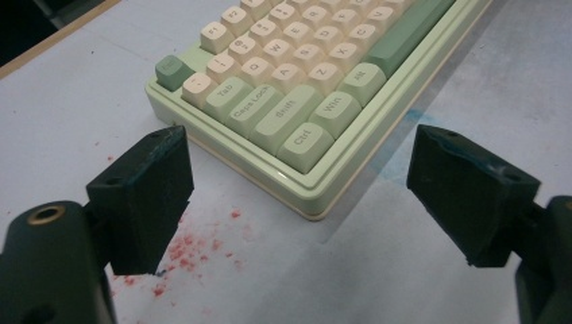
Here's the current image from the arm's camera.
Q: distance between the keyboard at pixel column 297, row 101 and the surface at column 211, row 284, in cm? Round it.
Around 10 cm.

Report the point-to-point distance between the surface at column 238, row 243 and the surface at column 151, row 61. Use cm. Round it.
Looks like 20 cm.

For this image, determine the depth of the keyboard at pixel column 297, row 101. Use cm. Round it.
It's roughly 15 cm from the lens.

How far back from the lens is the surface at column 198, row 297, in cm? Round it.
13 cm from the camera.

What's the depth to the surface at column 363, row 304, in cm? Round it.
The surface at column 363, row 304 sits about 12 cm away.

Please compare the surface at column 151, row 61 and the surface at column 238, row 243 and say which is nearer to the camera.
It looks like the surface at column 238, row 243 is nearer.

Kindly provide the distance between the surface at column 198, row 297 and the surface at column 557, row 134. Use cm. Round it.
Best guess: 18 cm.

